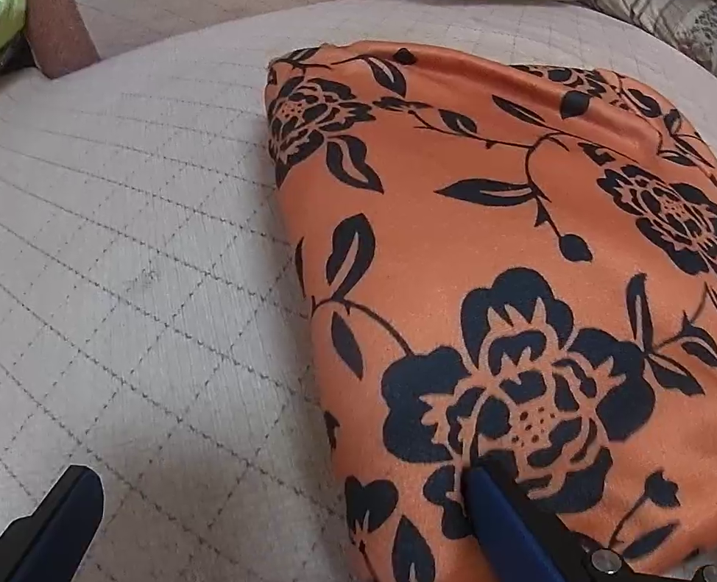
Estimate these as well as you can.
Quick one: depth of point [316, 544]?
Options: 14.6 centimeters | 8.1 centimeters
14.6 centimeters
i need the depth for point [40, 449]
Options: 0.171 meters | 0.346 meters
0.171 meters
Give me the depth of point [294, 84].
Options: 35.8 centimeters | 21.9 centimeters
21.9 centimeters
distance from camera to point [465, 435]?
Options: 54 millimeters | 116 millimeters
116 millimeters
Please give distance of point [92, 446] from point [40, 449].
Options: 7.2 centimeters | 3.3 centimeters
3.3 centimeters
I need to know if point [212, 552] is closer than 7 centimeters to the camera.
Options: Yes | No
No
